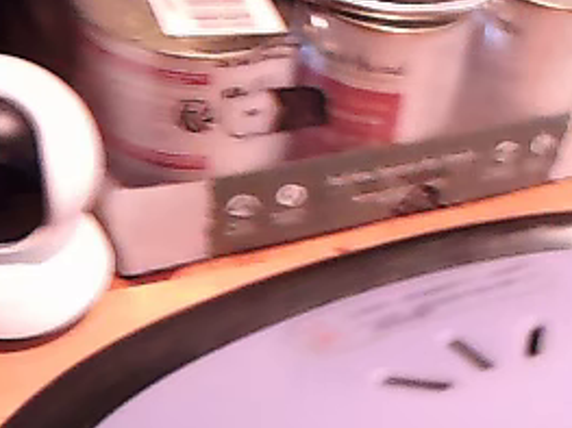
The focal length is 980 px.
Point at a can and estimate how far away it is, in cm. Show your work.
Pixel: (199, 105)
Edges: (76, 67), (294, 57)
Size in the image = sqrt((294 - 76)^2 + (67 - 57)^2) = 218 px
Physical size ≈ 9.4 cm
Distance from the camera = focal length * physical size / size in the image = 980 * 9.4 / 218 = 42.3 cm
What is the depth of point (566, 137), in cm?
58.7
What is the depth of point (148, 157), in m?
0.442
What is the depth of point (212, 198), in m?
0.469
